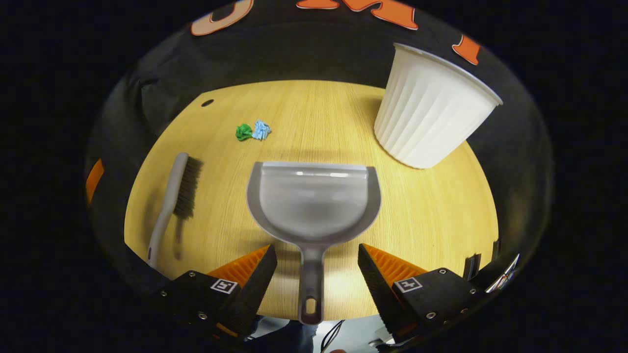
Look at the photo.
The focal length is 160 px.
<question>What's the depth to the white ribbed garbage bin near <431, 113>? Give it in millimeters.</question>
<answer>Approx. 151 mm</answer>
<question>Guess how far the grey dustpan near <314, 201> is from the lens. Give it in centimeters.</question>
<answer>Approx. 23.5 cm</answer>
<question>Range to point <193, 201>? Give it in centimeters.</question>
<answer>Approx. 23.9 cm</answer>
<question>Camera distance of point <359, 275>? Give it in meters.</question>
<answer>Approx. 0.190 m</answer>
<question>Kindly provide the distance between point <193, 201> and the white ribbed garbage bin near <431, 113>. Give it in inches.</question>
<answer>Approx. 16.4 in</answer>
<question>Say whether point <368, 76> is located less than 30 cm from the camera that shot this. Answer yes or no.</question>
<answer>No</answer>
